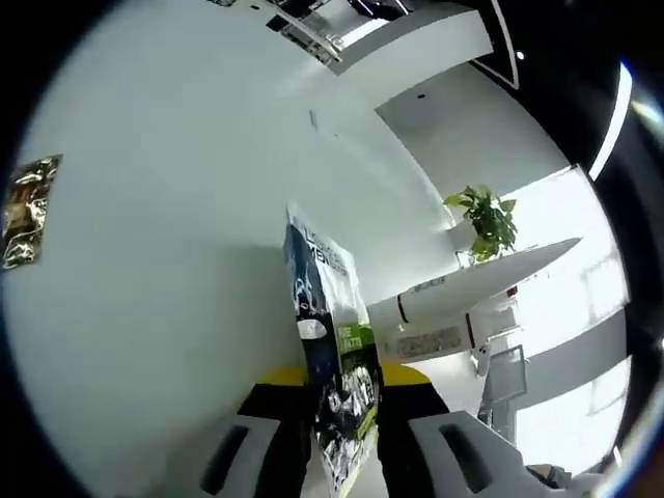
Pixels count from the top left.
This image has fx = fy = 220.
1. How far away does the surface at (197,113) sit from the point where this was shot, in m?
About 0.114 meters
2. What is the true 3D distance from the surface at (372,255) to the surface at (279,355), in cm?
About 15.9 centimeters
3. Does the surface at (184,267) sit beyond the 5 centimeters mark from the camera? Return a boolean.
True
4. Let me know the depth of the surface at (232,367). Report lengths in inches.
About 3.5 inches
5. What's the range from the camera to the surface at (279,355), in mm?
About 113 millimeters
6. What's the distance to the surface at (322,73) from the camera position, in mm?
About 456 millimeters
